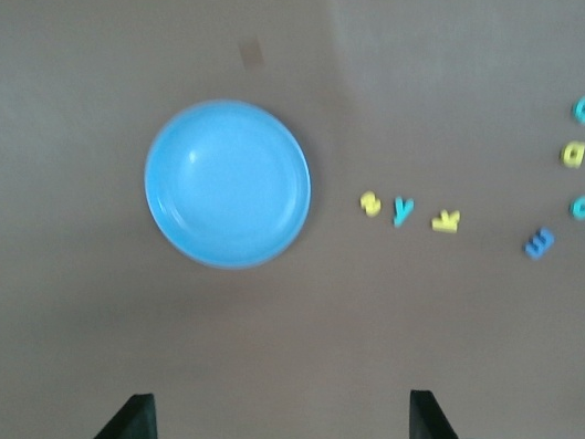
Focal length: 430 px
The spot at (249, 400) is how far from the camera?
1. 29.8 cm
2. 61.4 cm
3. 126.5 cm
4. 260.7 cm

2. 61.4 cm

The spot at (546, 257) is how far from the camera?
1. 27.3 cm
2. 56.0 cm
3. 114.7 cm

2. 56.0 cm

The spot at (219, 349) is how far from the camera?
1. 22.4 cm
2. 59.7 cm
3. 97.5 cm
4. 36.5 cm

2. 59.7 cm

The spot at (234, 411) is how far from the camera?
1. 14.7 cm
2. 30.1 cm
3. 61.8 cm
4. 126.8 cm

3. 61.8 cm

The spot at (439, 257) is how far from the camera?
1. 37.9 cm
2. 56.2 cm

2. 56.2 cm

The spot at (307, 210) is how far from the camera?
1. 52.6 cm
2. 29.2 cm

1. 52.6 cm

